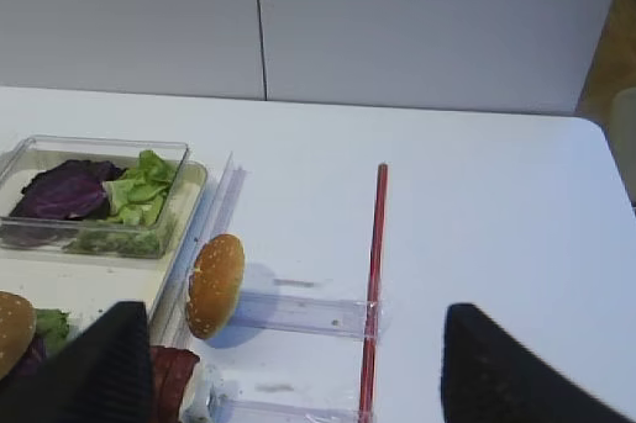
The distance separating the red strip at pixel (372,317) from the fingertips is 449 millimetres.
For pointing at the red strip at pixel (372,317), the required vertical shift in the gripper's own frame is down.
